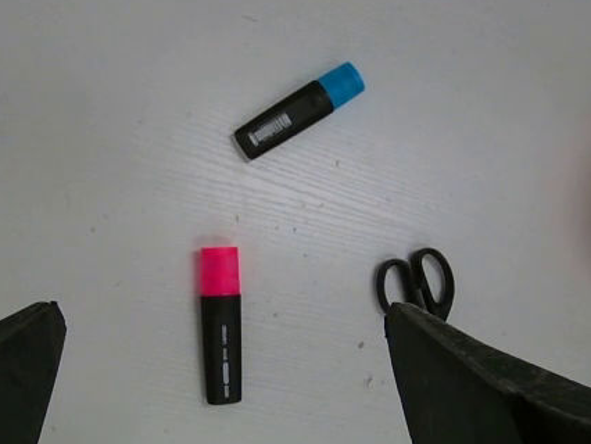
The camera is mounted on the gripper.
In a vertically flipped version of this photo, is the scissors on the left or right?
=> right
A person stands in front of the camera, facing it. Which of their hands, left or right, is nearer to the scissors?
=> left
